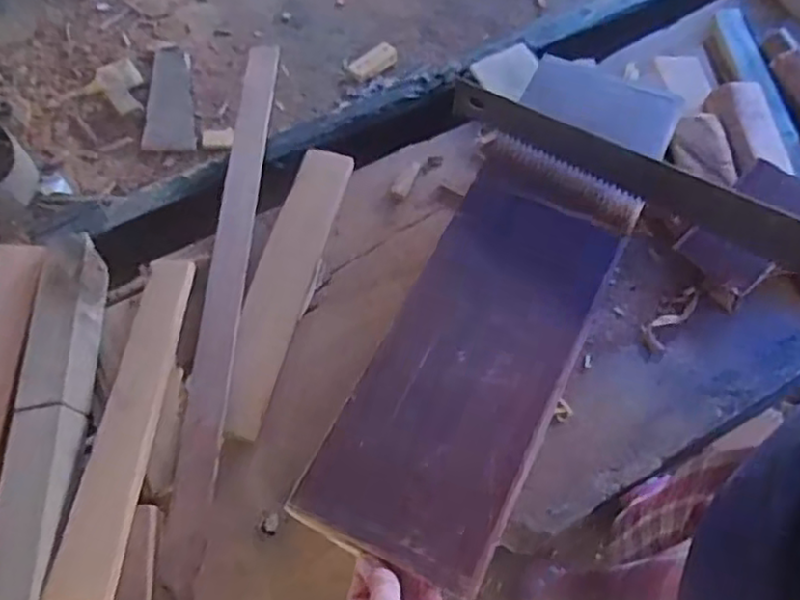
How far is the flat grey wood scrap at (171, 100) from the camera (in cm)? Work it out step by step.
Opposite edges: (168, 47), (168, 153)
Actual size ≈ 25.2 cm
Size in pixels = 153 - 47 = 106 px
Focal length ≈ 680 px
Depth = focal length · actual size / size in pixels = 680 · 25.2 / 106 = 161.7 cm
